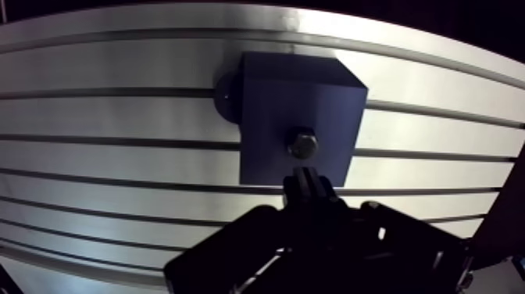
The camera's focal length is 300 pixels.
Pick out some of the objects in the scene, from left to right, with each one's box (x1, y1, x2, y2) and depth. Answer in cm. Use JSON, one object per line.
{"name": "blue box", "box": [240, 52, 367, 186], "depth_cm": 16.8}
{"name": "metal bolt", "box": [288, 127, 318, 160], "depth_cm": 17.5}

